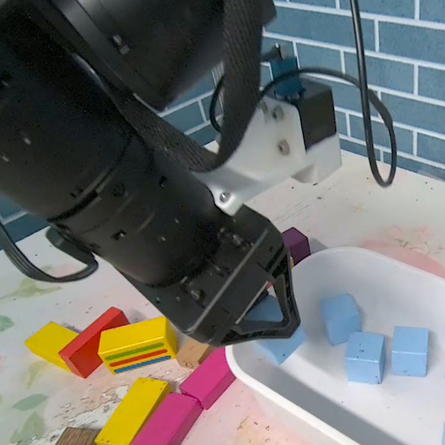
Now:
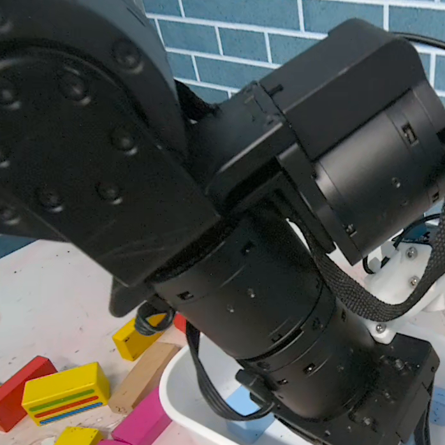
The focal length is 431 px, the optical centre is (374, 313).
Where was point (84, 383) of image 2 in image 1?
[154, 336]
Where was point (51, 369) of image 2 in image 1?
[124, 320]
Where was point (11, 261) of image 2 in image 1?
hidden
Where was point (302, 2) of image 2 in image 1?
out of view
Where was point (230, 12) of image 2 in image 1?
out of view
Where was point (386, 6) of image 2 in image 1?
out of view
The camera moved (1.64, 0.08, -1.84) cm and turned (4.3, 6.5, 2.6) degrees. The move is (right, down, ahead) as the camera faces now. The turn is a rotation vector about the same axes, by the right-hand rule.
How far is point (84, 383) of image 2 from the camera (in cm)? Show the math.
Same point in image 1: (154, 336)
Lens distortion: small, but non-square pixels can throw off triangulation
Depth by eye ≈ 38.6 cm
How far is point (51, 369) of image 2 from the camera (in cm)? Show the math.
Same point in image 1: (124, 320)
Lens distortion: small
Corrected for the turn = (124, 320) rotated by (-4.3, -6.5, -2.6) degrees = (54, 368)
Shift in x = 54 − 51 = 3 px, too small to triangulate
Depth by eye ≈ 41.4 cm
